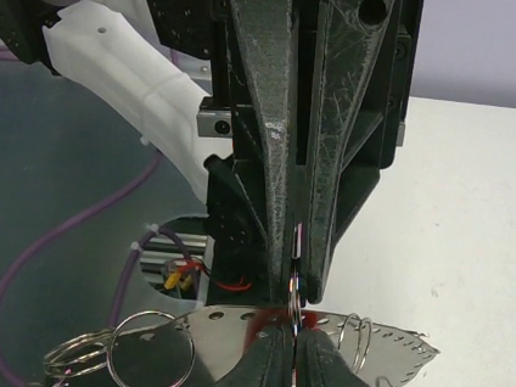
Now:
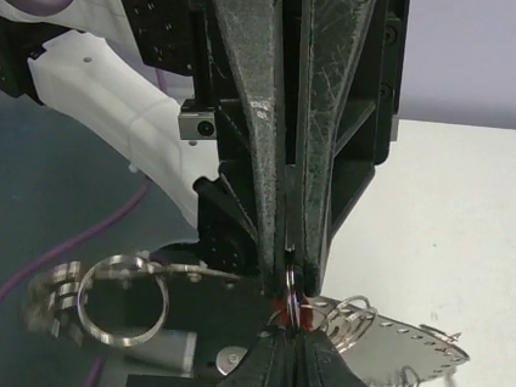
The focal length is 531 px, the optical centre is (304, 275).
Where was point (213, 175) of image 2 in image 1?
[223, 155]
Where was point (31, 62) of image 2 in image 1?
[45, 30]
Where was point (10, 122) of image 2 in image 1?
[20, 92]
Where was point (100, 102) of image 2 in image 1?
[113, 79]
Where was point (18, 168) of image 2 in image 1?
[30, 139]
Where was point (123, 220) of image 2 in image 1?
[133, 194]
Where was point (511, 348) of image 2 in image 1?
[508, 326]
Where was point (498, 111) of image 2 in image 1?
[505, 90]
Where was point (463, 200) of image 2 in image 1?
[467, 179]
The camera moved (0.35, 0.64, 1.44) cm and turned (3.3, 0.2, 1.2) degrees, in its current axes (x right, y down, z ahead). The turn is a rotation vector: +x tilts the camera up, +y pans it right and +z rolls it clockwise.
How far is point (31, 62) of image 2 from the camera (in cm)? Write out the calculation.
Match in image 1: (45, 30)
Lens distortion: small
With the camera's turn undone = (45, 30) rotated by (-3.3, -0.2, -1.2) degrees = (44, 71)
Shift in x = 44 − 31 = 13 px
Pixels from centre = 44 − 304 = -260 px
Depth = (focal length × move right − pixels from centre × move ahead) / shift = (531 × 0.35 − (-260) × 1.44) / 13 = (185.85 − (-374.4)) / 13 = 560.25 / 13 = 43.1 cm
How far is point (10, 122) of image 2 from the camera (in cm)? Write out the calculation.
Match in image 1: (20, 92)
Lens distortion: small
With the camera's turn undone = (20, 92) rotated by (-3.3, -0.2, -1.2) degrees = (19, 131)
Shift in x = 19 − 10 = 9 px, too small to triangulate
Estimated depth ≈ 60.6 cm
